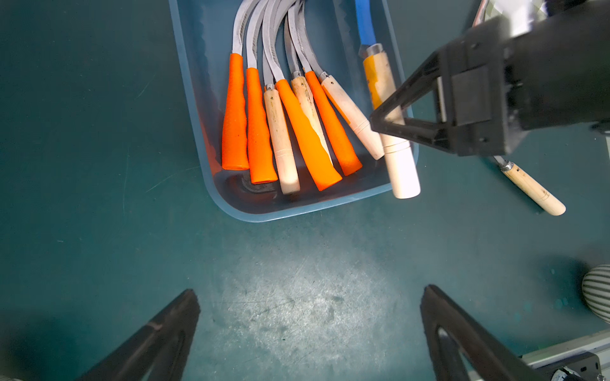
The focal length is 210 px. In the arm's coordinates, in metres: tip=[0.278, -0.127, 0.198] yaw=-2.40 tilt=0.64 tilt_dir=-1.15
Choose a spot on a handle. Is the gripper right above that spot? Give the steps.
Handle: pixel (233, 124)
Where the gripper would land: (269, 247)
Error right in the image: about -0.049 m
Error up in the image: about 0.144 m
Image right, in the arm's axes = (cos(yaw), sin(yaw)) = (cos(-2.40), sin(-2.40)) = (-0.737, -0.675)
Image up, in the arm's axes = (-sin(yaw), cos(yaw)) = (0.675, -0.737)
Move = error right * image right + error up * image up = -0.049 * (-0.737, -0.675) + 0.144 * (0.675, -0.737) = (0.133, -0.073) m
Target = tip + move = (0.278, -0.127) + (0.133, -0.073) = (0.411, -0.200) m
Length of the move = sqrt(0.133^2 + (-0.073)^2) = 0.152 m
Lined up (within 0.02 m)? 0.152 >= 0.02, so no
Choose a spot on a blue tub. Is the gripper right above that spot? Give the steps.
Blue tub: pixel (202, 19)
Where the gripper would land: (269, 247)
Error right in the image: about -0.096 m
Error up in the image: about 0.283 m
Image right, in the arm's axes = (cos(yaw), sin(yaw)) = (cos(-2.40), sin(-2.40)) = (-0.737, -0.675)
Image up, in the arm's axes = (-sin(yaw), cos(yaw)) = (0.675, -0.737)
Move = error right * image right + error up * image up = -0.096 * (-0.737, -0.675) + 0.283 * (0.675, -0.737) = (0.262, -0.144) m
Target = tip + move = (0.278, -0.127) + (0.262, -0.144) = (0.540, -0.271) m
Length of the move = sqrt(0.262^2 + (-0.144)^2) = 0.299 m
Lined up (within 0.02 m)? 0.299 >= 0.02, so no
